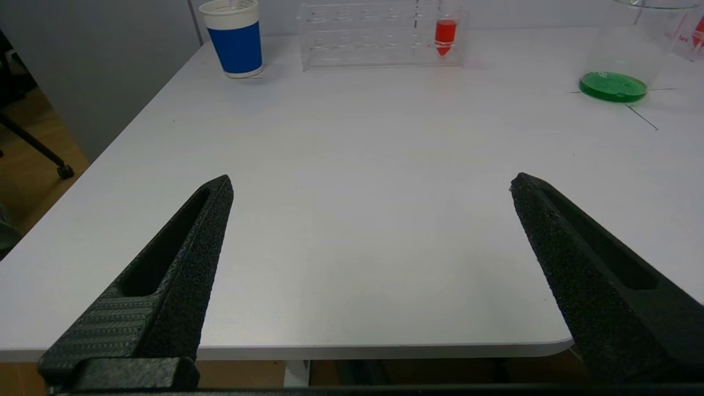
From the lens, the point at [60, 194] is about 1486 mm away.
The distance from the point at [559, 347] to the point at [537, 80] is 371 mm.
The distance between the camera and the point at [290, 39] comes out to 629 mm.
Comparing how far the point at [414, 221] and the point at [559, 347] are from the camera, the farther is the point at [414, 221].
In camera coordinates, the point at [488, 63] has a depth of 509 mm.
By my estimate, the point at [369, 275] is 250 mm from the camera.
